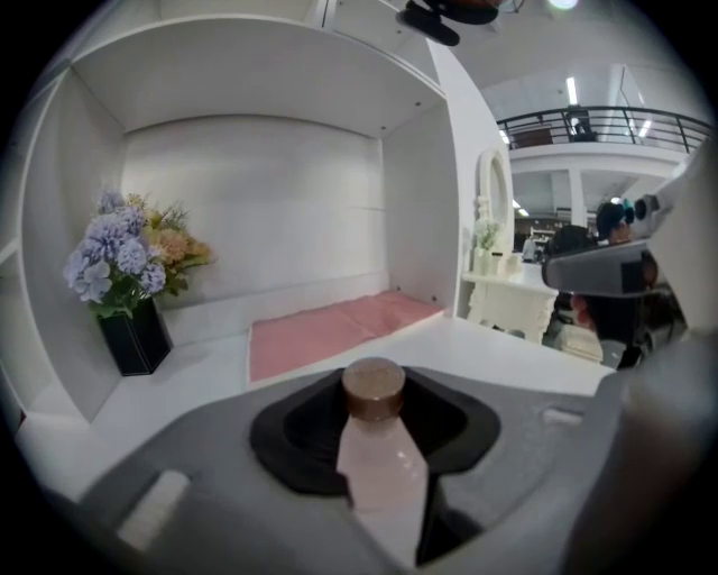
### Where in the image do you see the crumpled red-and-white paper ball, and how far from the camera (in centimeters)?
I can't see the crumpled red-and-white paper ball here.

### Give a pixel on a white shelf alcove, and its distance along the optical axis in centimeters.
(x=259, y=169), 28.9 cm

